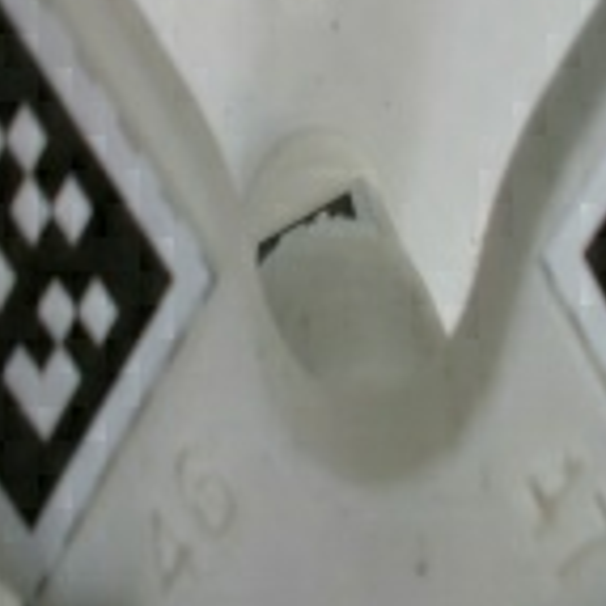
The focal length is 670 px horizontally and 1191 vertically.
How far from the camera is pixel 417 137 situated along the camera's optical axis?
0.17 m

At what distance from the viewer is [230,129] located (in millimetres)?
166

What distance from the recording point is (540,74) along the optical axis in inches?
6.51

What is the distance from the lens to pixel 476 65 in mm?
164

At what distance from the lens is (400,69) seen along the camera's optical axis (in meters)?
0.16

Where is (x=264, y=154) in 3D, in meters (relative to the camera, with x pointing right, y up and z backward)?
(-0.010, 0.021, -0.168)

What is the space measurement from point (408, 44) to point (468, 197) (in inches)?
1.07

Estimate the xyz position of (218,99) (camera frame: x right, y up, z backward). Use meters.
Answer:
(-0.021, 0.028, -0.164)

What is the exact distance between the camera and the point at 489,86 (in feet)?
0.54

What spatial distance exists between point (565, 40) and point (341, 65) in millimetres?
56

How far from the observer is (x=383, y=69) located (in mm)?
164

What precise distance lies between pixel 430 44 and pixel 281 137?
0.04 metres

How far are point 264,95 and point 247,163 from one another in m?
0.01

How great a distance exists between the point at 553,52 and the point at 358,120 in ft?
0.16

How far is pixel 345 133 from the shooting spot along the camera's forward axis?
0.546 ft

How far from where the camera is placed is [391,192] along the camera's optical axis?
0.17 metres

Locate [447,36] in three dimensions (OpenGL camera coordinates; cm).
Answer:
(3.5, 3.7, -16.3)
